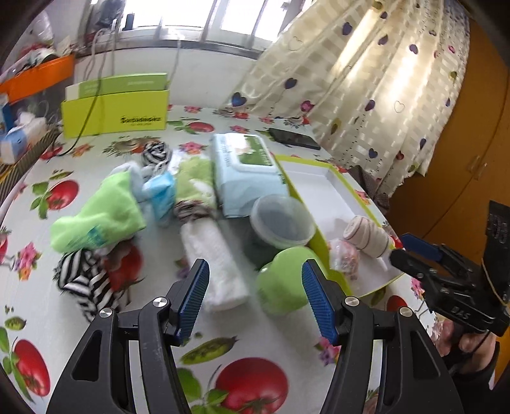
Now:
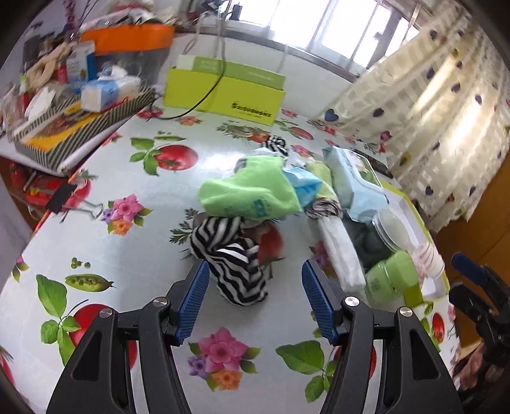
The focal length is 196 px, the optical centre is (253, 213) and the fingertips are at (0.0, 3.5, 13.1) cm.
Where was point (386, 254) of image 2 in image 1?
[274, 253]
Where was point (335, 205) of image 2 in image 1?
[202, 206]
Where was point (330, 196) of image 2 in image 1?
[192, 197]
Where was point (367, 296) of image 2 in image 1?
[261, 308]
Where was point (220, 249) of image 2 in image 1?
[66, 284]
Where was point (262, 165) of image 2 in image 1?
[103, 187]
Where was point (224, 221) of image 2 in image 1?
[69, 256]
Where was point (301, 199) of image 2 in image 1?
[156, 210]
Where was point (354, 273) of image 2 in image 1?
[224, 286]
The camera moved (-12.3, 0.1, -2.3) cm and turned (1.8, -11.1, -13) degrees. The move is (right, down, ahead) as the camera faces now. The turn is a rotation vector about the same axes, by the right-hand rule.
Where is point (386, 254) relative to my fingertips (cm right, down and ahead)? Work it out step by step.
Same point in image 1: (274, 253)
Lens distortion: too large to triangulate
Depth ≈ 20.8 cm
Right of the camera ≈ 17.2 cm
Down from the camera ≈ 5.3 cm
Offset = (right, down, depth) − fingertips = (17.2, 5.3, 20.8) − (0.0, 3.5, 13.1) = (17.2, 1.8, 7.7) cm
Would the fingertips close on that exact spot? no
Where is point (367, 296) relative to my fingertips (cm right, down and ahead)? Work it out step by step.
Same point in image 1: (261, 308)
Lens distortion: too large to triangulate
Depth ≈ 20.4 cm
Right of the camera ≈ 14.5 cm
Down from the camera ≈ 10.5 cm
Offset = (right, down, depth) − fingertips = (14.5, 10.5, 20.4) − (0.0, 3.5, 13.1) = (14.5, 7.0, 7.3) cm
Would the fingertips close on that exact spot? no
